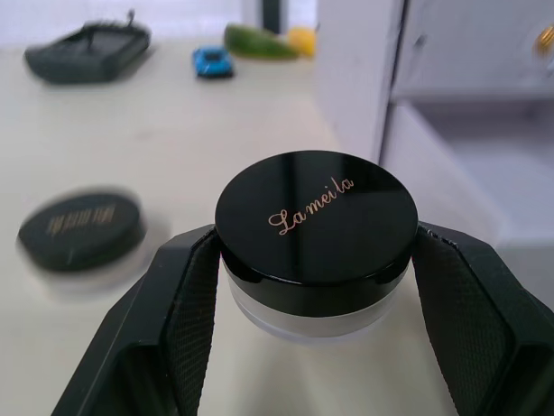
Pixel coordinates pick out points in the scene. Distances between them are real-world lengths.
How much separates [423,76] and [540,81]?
0.206 feet

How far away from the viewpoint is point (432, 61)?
0.17m

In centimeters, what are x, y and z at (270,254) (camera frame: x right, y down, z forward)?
(-0.1, 1.0, 7.7)

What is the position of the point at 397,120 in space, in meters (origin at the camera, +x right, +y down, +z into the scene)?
(0.065, -0.047, 0.190)

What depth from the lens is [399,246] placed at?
7.8cm

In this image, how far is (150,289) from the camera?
0.07m

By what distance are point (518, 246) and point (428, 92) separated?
0.10 metres

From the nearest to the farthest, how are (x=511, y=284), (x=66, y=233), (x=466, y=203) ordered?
(x=511, y=284), (x=466, y=203), (x=66, y=233)

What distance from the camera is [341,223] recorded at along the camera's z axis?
0.08 m

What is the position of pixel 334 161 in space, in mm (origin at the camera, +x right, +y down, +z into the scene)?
(16, -13, 100)

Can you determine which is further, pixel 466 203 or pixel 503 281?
pixel 466 203

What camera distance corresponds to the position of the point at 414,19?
16.0 centimetres

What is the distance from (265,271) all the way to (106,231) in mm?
115

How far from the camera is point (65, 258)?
150 mm

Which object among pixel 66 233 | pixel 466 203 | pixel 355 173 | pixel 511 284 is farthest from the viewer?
pixel 66 233

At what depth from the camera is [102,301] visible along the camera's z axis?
0.523 ft

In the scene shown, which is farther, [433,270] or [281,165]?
[281,165]

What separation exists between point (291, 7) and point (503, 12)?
2.131 feet

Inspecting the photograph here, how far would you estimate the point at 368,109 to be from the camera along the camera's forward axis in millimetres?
204

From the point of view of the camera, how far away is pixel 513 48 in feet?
0.56

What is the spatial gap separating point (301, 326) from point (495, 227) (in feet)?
0.24

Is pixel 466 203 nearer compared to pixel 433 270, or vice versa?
pixel 433 270

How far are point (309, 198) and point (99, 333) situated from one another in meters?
0.05
